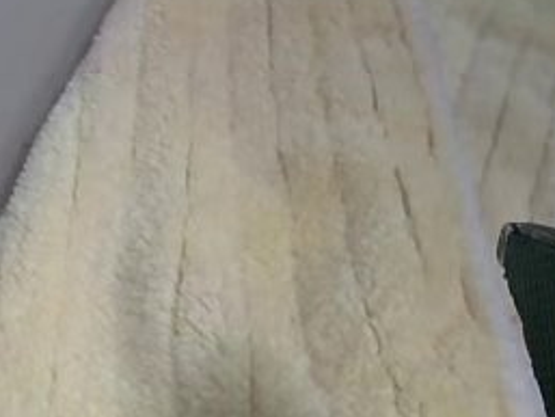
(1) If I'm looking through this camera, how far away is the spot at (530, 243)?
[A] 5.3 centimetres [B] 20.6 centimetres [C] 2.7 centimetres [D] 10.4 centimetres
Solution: [D] 10.4 centimetres
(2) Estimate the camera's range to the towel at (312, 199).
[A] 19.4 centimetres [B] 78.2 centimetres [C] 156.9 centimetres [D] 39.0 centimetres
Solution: [A] 19.4 centimetres
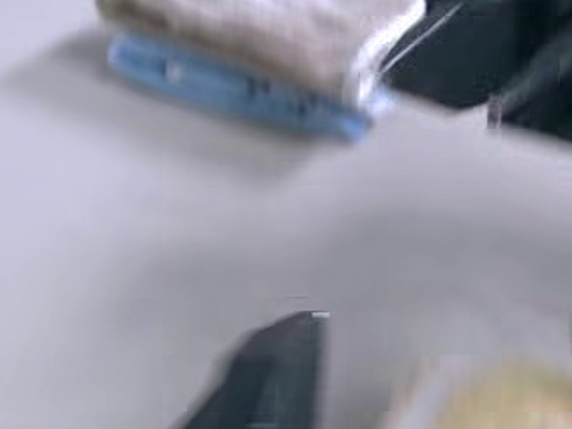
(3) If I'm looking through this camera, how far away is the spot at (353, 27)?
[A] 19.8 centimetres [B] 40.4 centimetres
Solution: [B] 40.4 centimetres
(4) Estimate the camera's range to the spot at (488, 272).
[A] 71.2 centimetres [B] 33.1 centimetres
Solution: [B] 33.1 centimetres
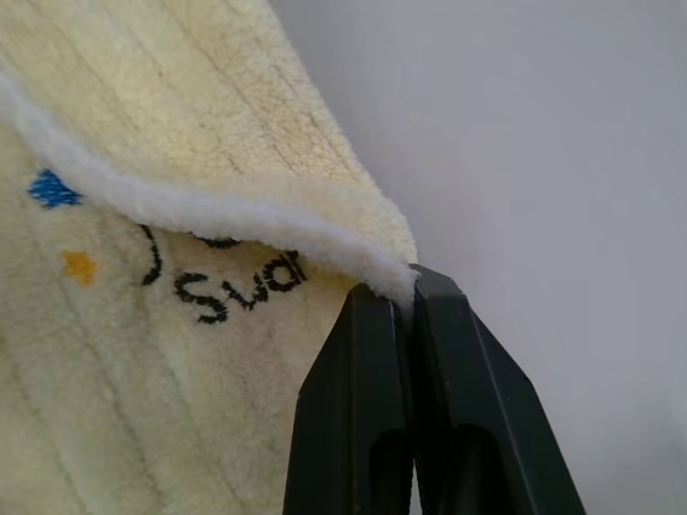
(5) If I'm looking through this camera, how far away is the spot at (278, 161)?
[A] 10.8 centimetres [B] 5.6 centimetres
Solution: [A] 10.8 centimetres
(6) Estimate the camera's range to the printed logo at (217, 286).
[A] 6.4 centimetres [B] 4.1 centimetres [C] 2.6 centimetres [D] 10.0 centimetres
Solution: [D] 10.0 centimetres
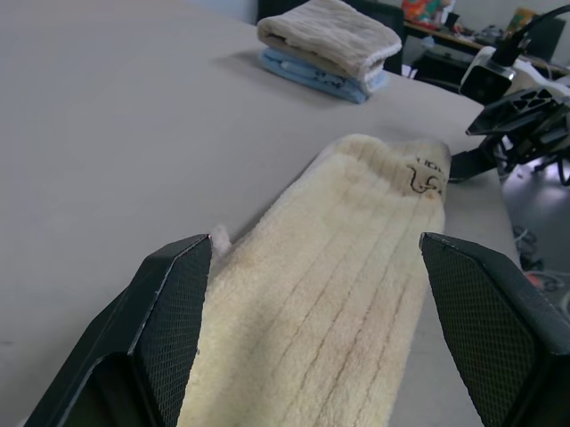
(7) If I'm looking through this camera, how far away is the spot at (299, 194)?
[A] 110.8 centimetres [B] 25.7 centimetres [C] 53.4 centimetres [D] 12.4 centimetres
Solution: [B] 25.7 centimetres
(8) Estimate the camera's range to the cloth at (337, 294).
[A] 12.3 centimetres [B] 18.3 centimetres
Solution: [B] 18.3 centimetres
